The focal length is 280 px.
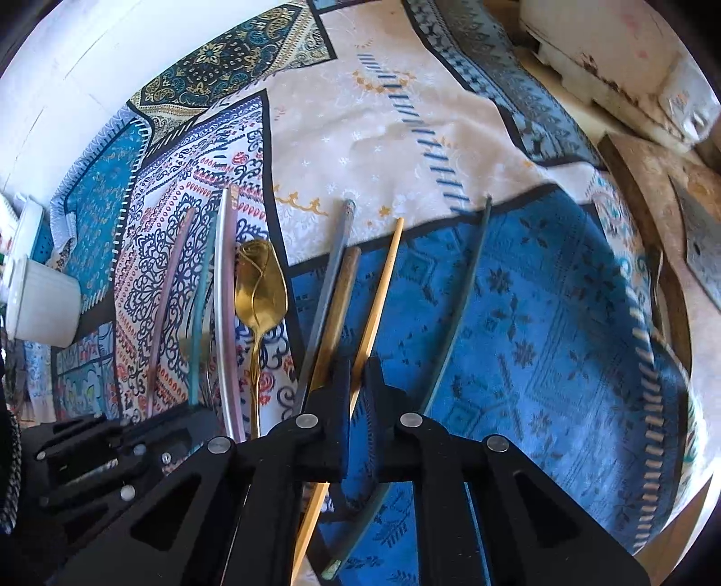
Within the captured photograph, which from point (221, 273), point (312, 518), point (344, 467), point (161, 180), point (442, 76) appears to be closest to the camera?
point (344, 467)

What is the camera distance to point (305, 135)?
0.172 metres

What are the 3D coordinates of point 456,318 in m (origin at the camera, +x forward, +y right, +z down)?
(0.125, 0.049, 0.010)

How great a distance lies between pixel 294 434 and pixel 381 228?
0.110 metres

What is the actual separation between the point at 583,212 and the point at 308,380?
17.0cm

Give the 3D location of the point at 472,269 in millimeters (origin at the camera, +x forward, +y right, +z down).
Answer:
(128, 59, -14)

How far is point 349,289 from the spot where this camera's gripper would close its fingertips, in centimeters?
4.1

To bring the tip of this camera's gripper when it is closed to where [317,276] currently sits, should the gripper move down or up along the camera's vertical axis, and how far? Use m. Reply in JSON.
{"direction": "up", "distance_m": 0.048}

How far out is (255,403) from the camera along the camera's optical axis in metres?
0.133

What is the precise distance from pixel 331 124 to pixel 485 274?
0.476 ft

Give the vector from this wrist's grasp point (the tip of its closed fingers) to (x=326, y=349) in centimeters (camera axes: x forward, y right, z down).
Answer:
(0.1, -1.4, -1.2)

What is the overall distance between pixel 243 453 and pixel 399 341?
8.6 centimetres

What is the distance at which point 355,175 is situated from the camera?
6.10 inches

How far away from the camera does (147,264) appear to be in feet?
0.588

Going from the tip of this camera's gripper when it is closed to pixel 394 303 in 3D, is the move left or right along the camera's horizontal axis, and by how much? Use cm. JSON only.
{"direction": "right", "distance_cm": 1.9}

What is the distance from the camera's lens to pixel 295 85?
0.194 m

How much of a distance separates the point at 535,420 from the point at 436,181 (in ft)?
0.458

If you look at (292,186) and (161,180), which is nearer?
(292,186)

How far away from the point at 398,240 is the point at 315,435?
0.102 m

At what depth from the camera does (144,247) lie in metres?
0.185

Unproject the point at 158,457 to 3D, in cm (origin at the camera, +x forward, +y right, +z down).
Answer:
(8.5, -8.6, 7.1)

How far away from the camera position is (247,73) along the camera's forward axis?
8.76 inches

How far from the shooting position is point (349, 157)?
0.159 m

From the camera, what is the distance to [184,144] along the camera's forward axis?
207mm

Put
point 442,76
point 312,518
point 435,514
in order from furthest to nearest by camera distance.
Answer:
point 442,76 → point 312,518 → point 435,514

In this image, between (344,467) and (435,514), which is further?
(344,467)

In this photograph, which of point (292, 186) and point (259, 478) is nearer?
point (259, 478)
